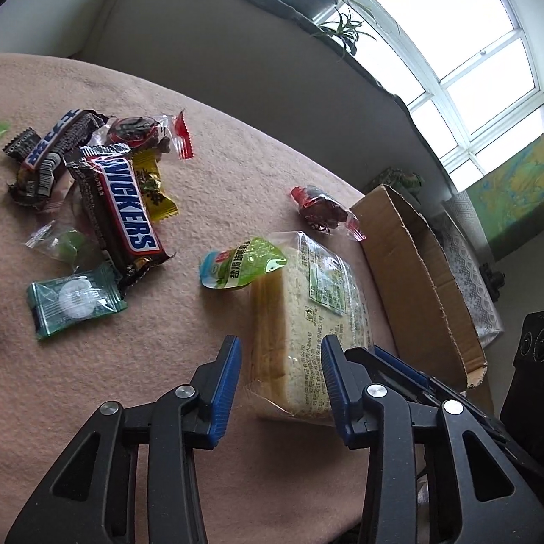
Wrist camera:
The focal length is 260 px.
(1) Guess the length of the small green snack packet @ x=234, y=267.
1. 49 mm 2. 23 mm 3. 103 mm 4. 220 mm
Solution: 1.
(2) Find the real distance, not the image one, between the cardboard box @ x=430, y=321 and the small green snack packet @ x=234, y=267.
1. 185 mm 2. 101 mm
Solution: 1.
(3) Tell me the distance from the viewpoint to the small green snack packet @ x=234, y=267.
1. 138 mm 2. 74 mm
Solution: 1.
(4) Need depth of the green mint packet @ x=65, y=301 from the camera.
1. 82 mm 2. 157 mm
Solution: 1.
